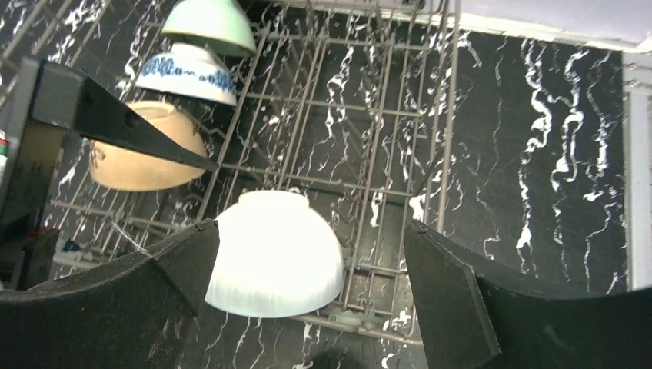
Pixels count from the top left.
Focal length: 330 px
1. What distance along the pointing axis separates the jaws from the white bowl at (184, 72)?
It's 0.246 meters.
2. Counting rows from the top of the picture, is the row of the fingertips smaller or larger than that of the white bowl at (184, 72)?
The row number is larger for the fingertips.
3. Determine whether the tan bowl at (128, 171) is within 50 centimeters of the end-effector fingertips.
yes
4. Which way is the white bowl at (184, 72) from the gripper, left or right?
Left for the white bowl at (184, 72).
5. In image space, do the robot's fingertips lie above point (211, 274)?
Yes.
